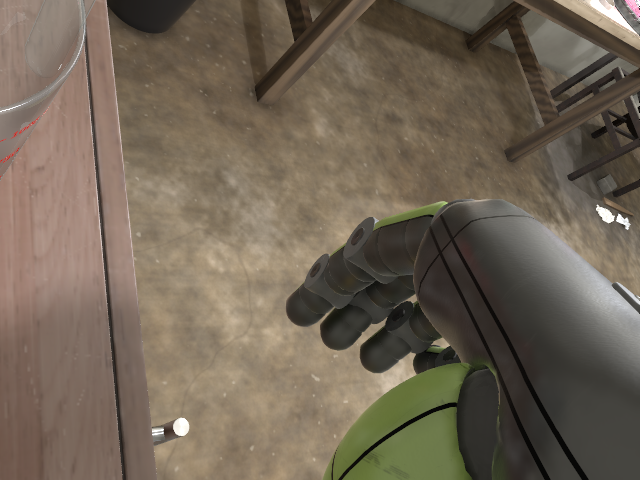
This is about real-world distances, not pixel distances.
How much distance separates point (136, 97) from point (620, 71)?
2.253 meters

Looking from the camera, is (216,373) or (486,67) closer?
(216,373)

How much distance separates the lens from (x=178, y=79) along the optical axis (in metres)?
1.587

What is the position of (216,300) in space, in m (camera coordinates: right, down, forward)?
(-0.244, 0.143, 1.388)

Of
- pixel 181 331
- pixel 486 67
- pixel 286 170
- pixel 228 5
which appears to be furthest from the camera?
pixel 486 67

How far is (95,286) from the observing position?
0.343m

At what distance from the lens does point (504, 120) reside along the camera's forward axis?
105.28 inches

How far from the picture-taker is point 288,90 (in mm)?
1845

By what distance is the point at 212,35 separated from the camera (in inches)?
68.28

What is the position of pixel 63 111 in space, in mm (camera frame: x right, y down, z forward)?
(-164, -82, 375)

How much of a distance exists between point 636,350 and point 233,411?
50.97 inches

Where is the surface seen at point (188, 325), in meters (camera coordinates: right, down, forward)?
(-0.295, 0.192, 1.318)

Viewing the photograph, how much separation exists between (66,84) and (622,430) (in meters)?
0.392

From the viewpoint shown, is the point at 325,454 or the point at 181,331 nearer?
the point at 181,331

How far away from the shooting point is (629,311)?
96 mm

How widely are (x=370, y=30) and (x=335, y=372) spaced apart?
4.570ft

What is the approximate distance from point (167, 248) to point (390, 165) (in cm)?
92.4

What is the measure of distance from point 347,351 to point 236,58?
920mm

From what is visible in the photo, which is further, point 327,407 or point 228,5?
point 228,5

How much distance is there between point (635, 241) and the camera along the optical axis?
303.8cm

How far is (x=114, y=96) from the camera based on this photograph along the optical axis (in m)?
0.405

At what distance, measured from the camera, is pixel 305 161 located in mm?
1763

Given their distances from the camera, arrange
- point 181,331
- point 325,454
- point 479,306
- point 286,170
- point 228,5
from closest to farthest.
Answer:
point 479,306
point 181,331
point 325,454
point 286,170
point 228,5
